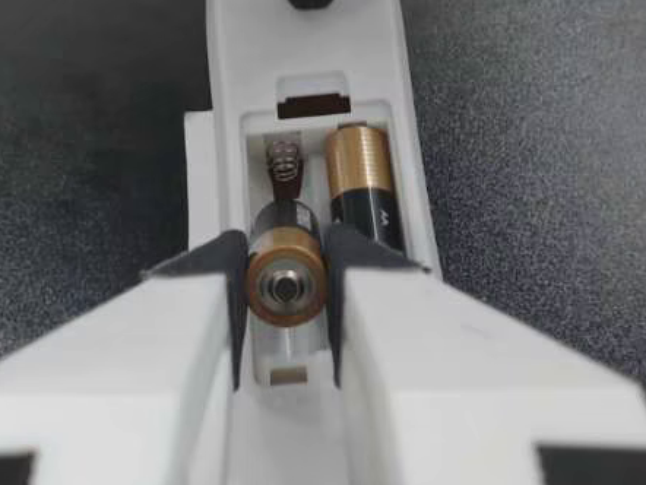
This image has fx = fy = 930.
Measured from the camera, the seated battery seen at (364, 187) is 20 cm away.
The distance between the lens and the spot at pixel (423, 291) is 10 cm.
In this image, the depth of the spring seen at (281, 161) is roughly 20 cm.
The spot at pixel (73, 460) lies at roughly 6 cm from the camera.
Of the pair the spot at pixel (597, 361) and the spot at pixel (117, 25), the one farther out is the spot at pixel (117, 25).
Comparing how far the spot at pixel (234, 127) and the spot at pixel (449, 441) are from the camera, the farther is the spot at pixel (234, 127).
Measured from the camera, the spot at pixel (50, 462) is 6 cm away.
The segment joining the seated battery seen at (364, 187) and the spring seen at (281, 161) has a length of 2 cm.
